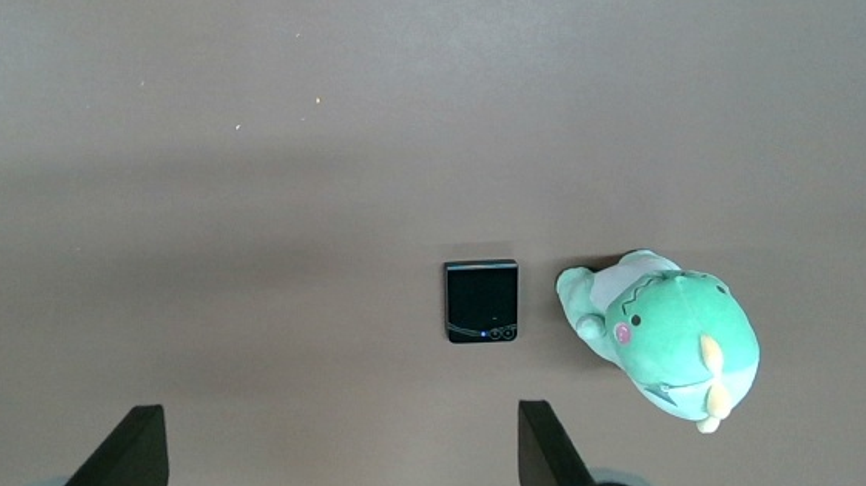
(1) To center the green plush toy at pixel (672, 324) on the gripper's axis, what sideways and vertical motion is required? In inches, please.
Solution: 8.8 in right, 2.5 in down
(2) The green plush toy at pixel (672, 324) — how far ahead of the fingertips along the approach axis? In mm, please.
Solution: 258 mm
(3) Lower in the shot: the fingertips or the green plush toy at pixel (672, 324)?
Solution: the fingertips
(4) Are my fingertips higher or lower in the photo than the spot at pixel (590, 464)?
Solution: higher
